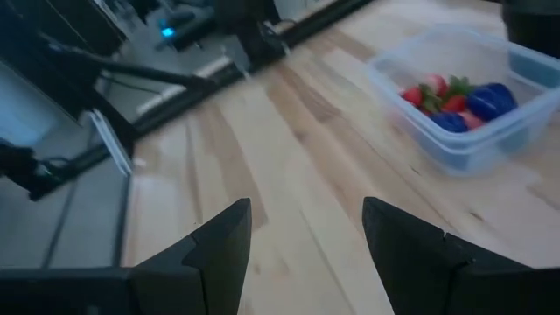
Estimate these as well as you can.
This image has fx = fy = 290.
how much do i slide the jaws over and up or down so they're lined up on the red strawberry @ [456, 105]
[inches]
Right by 7.5 inches, up by 0.0 inches
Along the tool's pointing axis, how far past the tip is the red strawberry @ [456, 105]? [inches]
Roughly 9.0 inches
